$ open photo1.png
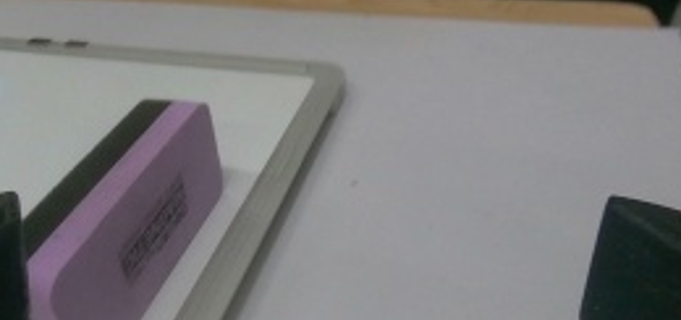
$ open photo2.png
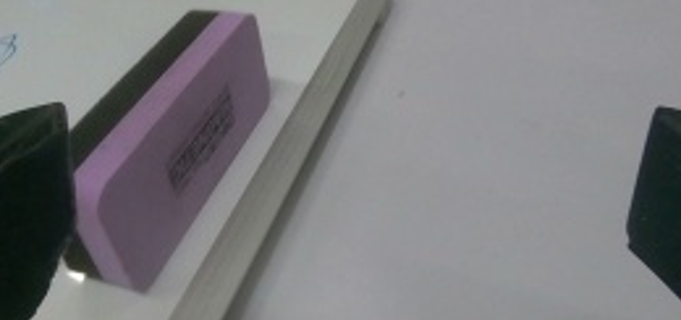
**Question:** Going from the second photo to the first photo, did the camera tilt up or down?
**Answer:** up

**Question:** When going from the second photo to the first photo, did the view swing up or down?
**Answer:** up

